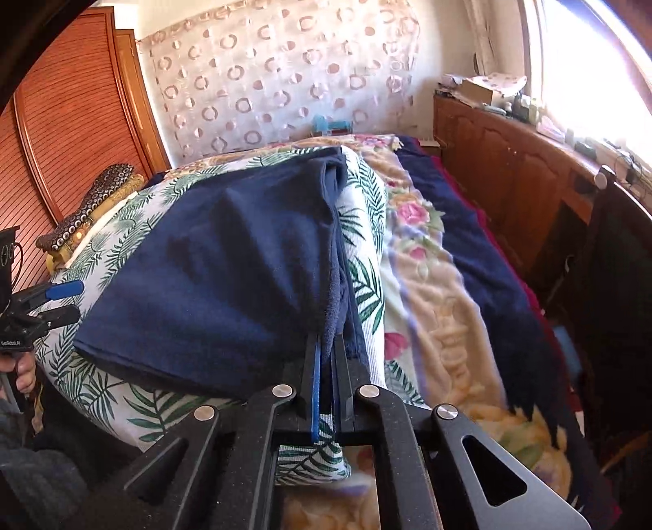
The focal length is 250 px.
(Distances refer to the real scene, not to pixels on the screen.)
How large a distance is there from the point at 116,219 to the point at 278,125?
1891 millimetres

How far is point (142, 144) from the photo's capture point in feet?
3.55

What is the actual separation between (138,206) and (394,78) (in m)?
2.04

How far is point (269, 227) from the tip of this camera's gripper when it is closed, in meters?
0.11

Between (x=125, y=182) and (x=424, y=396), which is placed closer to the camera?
(x=424, y=396)

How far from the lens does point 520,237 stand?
1.00 meters

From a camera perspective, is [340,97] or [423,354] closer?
[423,354]

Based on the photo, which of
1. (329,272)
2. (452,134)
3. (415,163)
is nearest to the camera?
(329,272)

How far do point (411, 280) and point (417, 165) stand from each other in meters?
0.69

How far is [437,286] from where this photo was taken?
52.8 cm

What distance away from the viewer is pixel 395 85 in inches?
60.96

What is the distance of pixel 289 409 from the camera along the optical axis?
0.07 metres

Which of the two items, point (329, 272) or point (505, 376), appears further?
point (505, 376)

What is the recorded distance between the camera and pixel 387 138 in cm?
127.0

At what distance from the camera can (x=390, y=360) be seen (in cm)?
45.1

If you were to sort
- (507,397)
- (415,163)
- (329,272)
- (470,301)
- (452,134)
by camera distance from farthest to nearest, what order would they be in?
1. (452,134)
2. (415,163)
3. (470,301)
4. (507,397)
5. (329,272)

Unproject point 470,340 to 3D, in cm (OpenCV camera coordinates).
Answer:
(28.0, 11.4, 42.5)

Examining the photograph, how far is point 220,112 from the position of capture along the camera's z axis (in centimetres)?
174.4

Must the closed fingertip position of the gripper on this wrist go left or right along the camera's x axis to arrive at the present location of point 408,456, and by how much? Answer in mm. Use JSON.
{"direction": "right", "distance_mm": 19}

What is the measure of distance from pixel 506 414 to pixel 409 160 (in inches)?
41.72

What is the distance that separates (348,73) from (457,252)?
1823mm

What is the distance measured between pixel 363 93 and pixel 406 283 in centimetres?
185.9

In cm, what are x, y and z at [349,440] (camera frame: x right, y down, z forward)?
(0.7, 4.6, 6.4)

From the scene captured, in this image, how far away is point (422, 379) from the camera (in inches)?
16.31

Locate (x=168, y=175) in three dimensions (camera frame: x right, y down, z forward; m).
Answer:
(-0.926, -0.631, 1.238)

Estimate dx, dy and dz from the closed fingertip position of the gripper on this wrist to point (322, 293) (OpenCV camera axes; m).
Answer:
(-0.002, -0.030, 0.011)

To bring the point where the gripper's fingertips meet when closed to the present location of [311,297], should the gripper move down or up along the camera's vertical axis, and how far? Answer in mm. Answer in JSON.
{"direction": "up", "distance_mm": 28}
